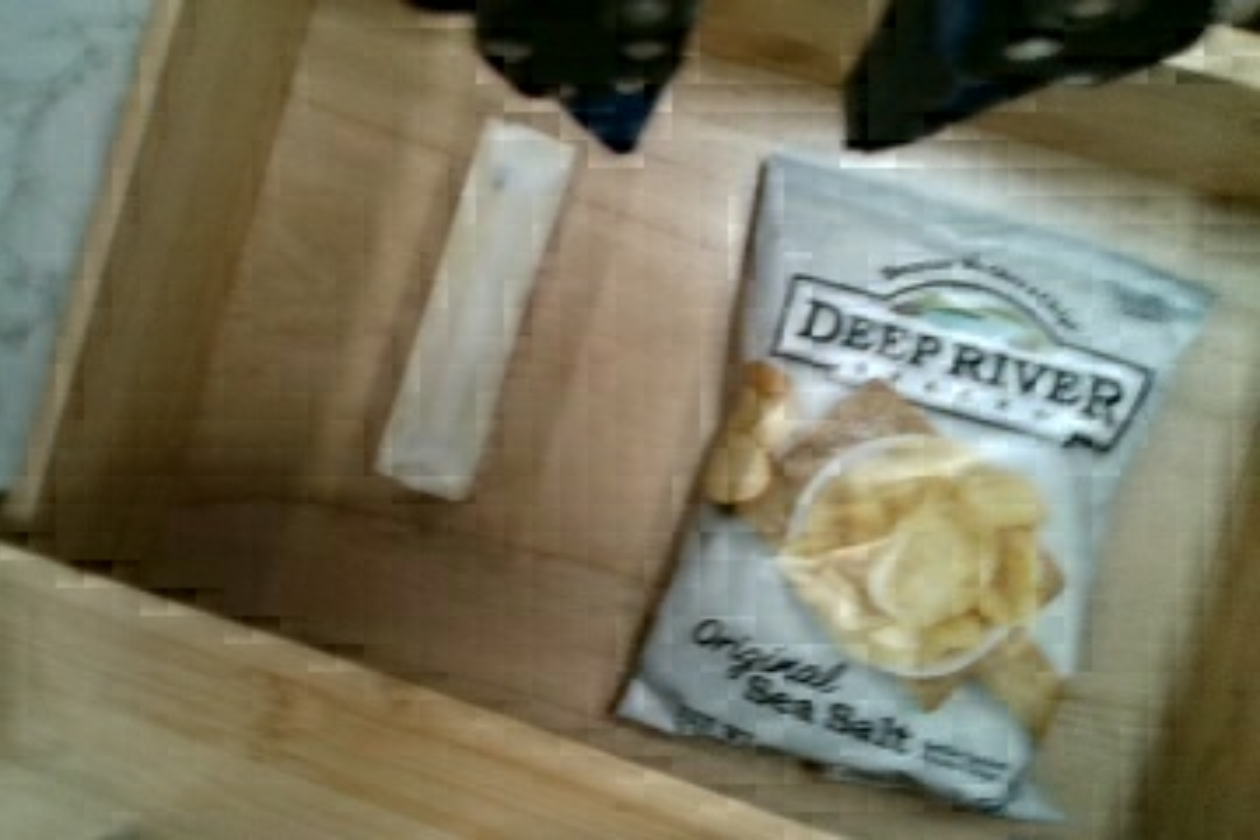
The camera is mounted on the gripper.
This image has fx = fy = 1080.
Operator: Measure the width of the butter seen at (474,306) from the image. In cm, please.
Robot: 3.0 centimeters, roughly.
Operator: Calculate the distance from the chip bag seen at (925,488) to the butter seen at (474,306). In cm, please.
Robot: Around 14.4 centimeters, point to point.
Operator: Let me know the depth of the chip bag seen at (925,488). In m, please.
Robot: Somewhere near 0.312 meters.
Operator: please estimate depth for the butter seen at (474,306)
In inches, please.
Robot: The camera is 13.2 inches from the butter seen at (474,306).
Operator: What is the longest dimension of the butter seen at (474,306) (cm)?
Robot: It's 11.7 centimeters long.
